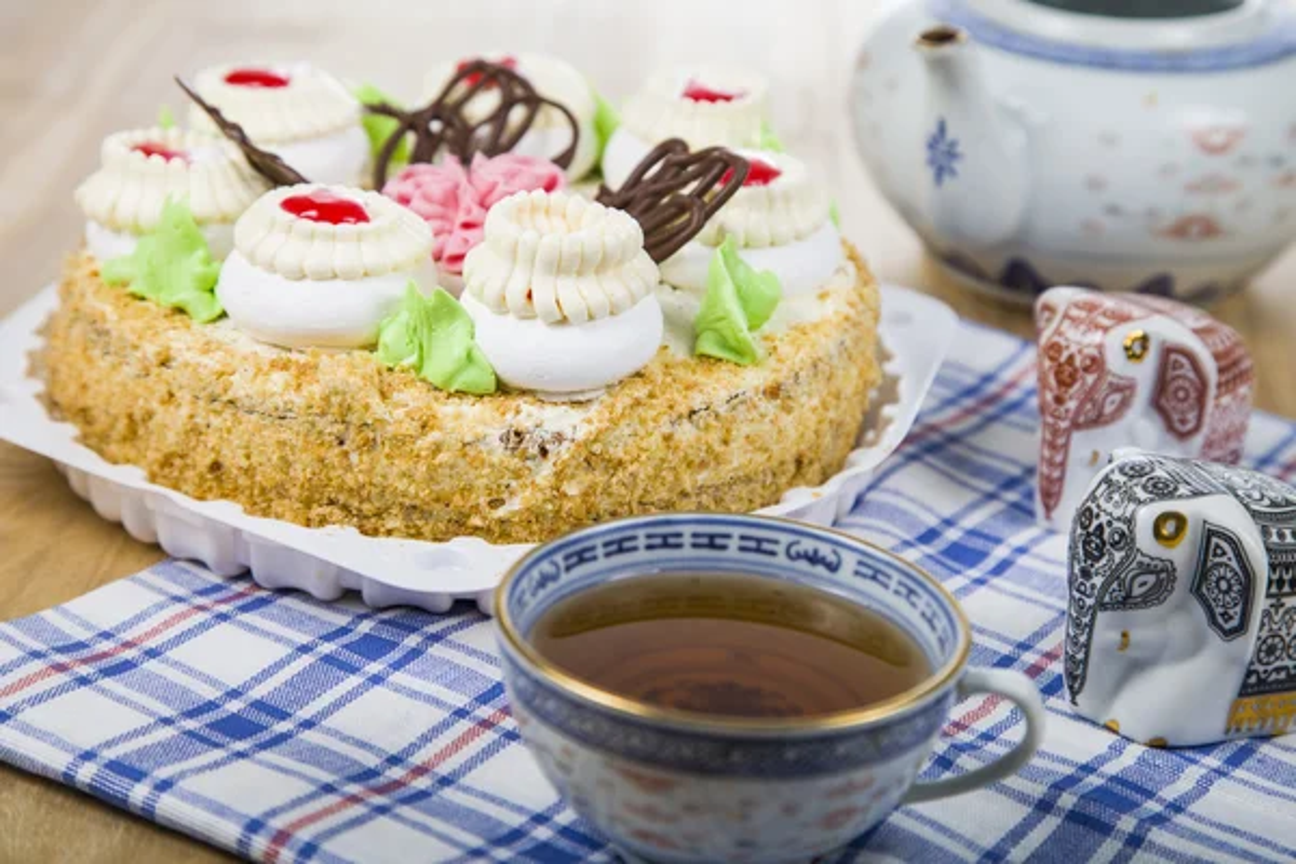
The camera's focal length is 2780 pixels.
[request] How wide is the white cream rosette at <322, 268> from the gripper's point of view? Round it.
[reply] 5 cm
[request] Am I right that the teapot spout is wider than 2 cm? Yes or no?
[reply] Yes
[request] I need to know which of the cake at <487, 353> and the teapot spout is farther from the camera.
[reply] The teapot spout
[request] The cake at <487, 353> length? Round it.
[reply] 21 cm
